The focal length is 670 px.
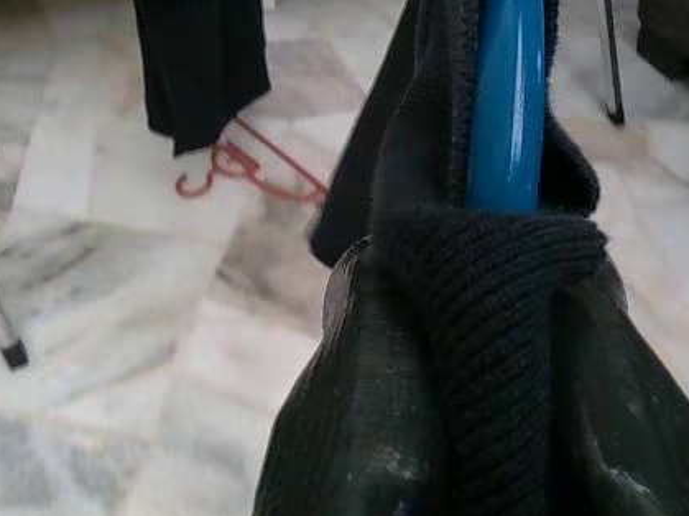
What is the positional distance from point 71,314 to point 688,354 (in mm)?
827

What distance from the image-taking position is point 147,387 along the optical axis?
0.853 m

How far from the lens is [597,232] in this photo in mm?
65

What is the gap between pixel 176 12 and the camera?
0.753m

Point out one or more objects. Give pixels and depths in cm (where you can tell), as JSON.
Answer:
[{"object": "blue hanger", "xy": [510, 74]}, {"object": "black knit garment", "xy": [494, 372], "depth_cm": 5.6}, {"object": "red hanger", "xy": [240, 165]}]

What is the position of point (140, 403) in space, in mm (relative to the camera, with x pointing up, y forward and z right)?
(-176, 842, -244)

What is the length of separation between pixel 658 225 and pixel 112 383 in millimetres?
816

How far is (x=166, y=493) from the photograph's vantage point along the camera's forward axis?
2.566 feet

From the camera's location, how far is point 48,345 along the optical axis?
2.905 ft

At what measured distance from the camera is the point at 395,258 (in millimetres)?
66

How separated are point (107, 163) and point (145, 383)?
0.382 meters

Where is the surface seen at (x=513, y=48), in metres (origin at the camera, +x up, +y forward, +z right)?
(0.025, 0.076, 0.020)

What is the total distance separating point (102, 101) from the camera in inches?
44.86

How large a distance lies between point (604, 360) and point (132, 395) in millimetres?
853

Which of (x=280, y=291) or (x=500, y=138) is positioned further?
(x=280, y=291)

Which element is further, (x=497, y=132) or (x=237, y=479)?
(x=237, y=479)

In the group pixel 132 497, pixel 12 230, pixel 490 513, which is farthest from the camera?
pixel 12 230

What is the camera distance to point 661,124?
1131 millimetres
